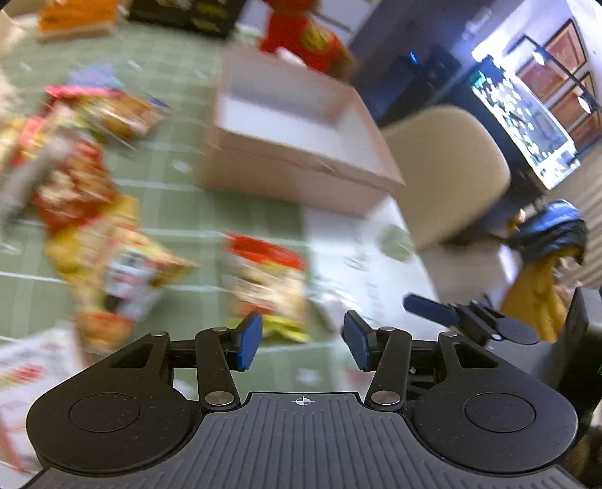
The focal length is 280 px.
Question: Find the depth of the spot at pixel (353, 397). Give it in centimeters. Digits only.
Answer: 6.2

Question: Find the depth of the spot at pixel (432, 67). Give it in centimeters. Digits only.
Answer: 165.4

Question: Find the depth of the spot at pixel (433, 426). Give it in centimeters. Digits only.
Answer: 4.7

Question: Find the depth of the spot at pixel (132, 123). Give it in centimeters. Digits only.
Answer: 21.2

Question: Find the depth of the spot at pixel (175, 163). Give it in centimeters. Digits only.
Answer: 24.1

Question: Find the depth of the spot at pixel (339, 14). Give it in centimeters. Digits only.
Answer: 96.5

